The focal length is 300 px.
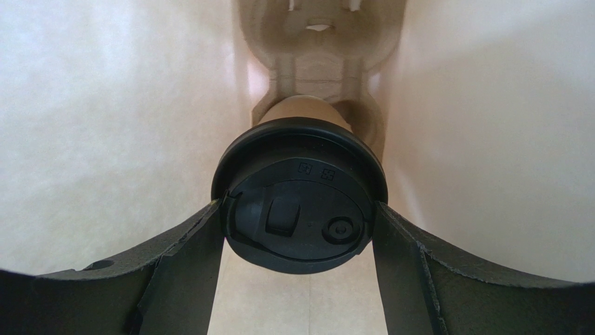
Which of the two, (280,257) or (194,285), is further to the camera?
(280,257)

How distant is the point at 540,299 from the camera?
0.148 feet

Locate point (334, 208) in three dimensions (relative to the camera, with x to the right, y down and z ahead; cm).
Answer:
(1.5, 1.7, 13.4)

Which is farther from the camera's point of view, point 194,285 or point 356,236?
point 356,236

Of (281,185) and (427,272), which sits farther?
(281,185)

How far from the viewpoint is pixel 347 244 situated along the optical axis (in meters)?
0.140

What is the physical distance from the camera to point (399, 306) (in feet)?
0.341

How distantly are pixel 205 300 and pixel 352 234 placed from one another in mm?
67

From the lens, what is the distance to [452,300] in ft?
0.225

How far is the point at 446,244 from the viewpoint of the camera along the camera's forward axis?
0.301ft

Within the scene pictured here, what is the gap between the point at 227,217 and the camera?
0.436ft

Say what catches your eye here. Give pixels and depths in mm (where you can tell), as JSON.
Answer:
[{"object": "brown paper cup", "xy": [301, 108]}, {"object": "pale paper bag", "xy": [104, 126]}, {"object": "moulded cardboard cup carrier", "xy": [317, 42]}, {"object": "round black lid", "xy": [300, 203], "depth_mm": 134}]

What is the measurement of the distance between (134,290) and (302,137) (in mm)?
90

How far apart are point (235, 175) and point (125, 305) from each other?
80mm

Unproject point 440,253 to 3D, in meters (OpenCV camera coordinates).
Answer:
(0.039, 0.023, 0.084)

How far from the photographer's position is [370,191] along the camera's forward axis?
13.7 centimetres

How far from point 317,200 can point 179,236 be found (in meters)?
0.059

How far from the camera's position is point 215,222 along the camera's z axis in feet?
0.405
